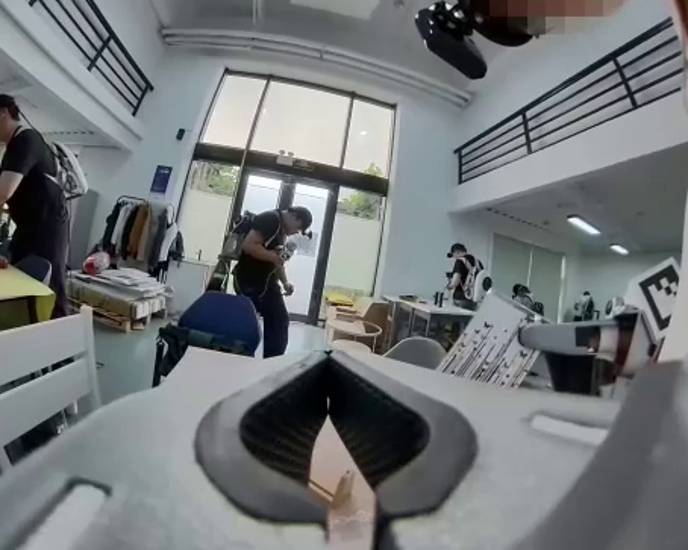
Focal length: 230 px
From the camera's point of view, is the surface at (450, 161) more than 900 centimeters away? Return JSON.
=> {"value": false}
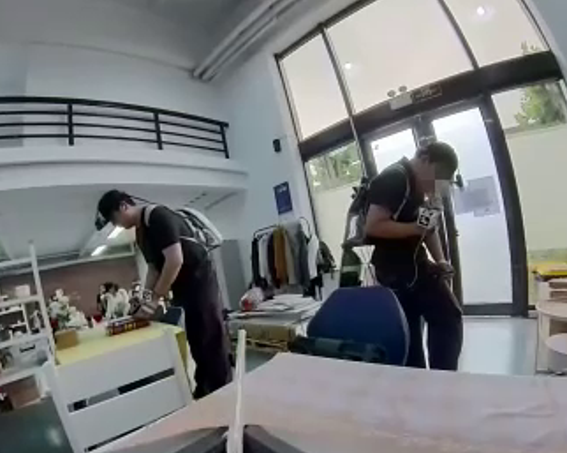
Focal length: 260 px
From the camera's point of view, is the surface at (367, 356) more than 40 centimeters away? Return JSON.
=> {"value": true}
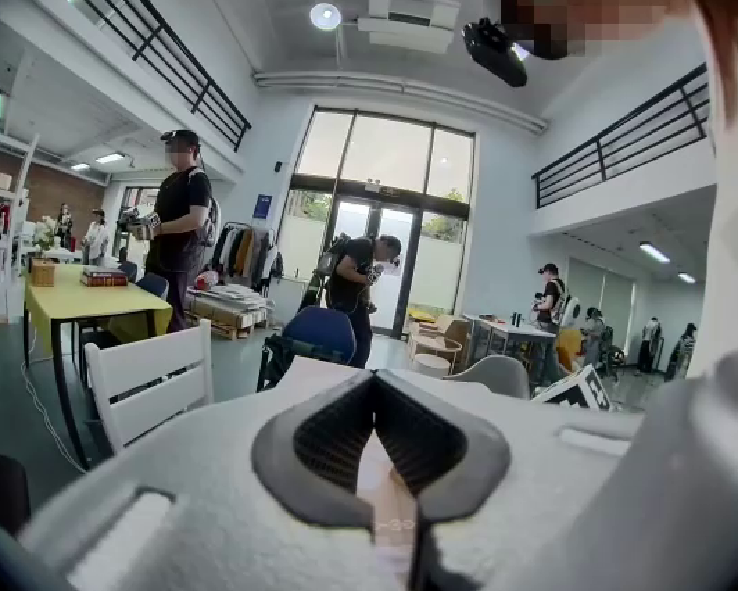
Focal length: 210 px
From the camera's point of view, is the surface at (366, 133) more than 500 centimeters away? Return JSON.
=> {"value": false}
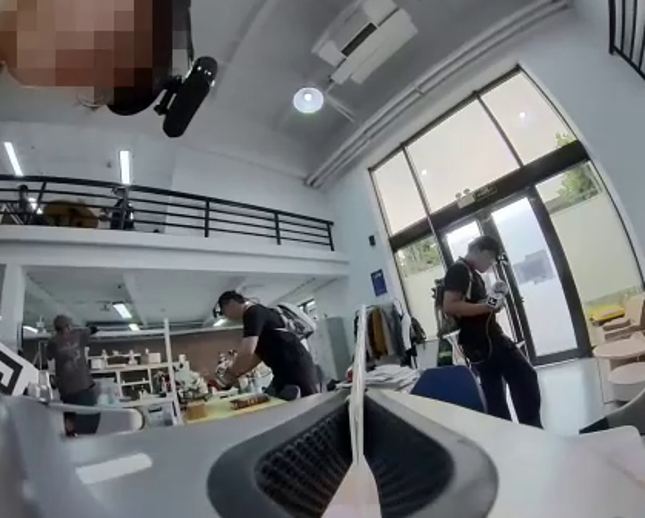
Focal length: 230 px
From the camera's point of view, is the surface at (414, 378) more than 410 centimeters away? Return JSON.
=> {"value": false}
